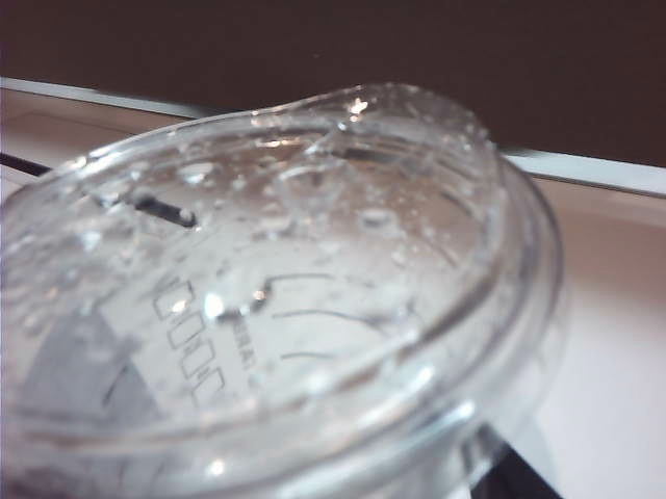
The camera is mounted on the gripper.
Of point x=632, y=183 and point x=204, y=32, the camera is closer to point x=632, y=183.
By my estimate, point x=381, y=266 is 34.9 cm from the camera.
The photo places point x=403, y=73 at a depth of 30.1 cm.
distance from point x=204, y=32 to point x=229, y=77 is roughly 3.7 cm
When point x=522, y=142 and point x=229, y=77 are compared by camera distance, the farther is point x=229, y=77.
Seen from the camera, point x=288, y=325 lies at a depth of 30.9 cm.
